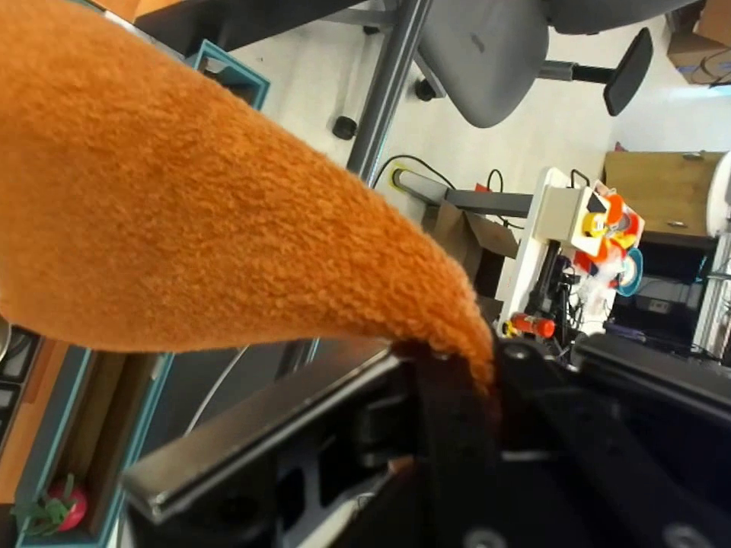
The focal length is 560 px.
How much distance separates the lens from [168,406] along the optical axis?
0.700m

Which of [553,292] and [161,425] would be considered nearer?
[161,425]

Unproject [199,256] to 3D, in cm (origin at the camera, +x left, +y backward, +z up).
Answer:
(3.9, -13.1, 0.4)

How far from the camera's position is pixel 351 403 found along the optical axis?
111 millimetres

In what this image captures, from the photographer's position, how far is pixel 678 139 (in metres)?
3.560

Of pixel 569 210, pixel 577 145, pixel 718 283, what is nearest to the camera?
pixel 569 210

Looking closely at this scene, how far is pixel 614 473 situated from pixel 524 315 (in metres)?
1.339

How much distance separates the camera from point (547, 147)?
2567 mm

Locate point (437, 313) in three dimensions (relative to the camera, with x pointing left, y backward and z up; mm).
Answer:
(-17, -129, -9)

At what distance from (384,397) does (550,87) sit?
8.735 ft

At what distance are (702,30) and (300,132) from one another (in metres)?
2.751

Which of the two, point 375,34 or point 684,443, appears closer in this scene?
point 684,443

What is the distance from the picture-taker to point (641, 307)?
8.253 ft

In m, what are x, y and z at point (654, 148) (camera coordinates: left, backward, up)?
(-1.721, -3.342, 0.751)

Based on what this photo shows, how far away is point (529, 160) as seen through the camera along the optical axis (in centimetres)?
247.8

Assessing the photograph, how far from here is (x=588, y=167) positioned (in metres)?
2.846

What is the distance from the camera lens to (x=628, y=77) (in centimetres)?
135.3

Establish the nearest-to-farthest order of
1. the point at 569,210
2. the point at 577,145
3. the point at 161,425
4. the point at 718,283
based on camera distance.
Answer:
the point at 161,425 → the point at 569,210 → the point at 718,283 → the point at 577,145

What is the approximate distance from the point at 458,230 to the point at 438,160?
1.151 feet

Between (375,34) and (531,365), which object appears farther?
(375,34)

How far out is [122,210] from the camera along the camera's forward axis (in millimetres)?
130

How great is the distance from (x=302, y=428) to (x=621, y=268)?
1.699 meters
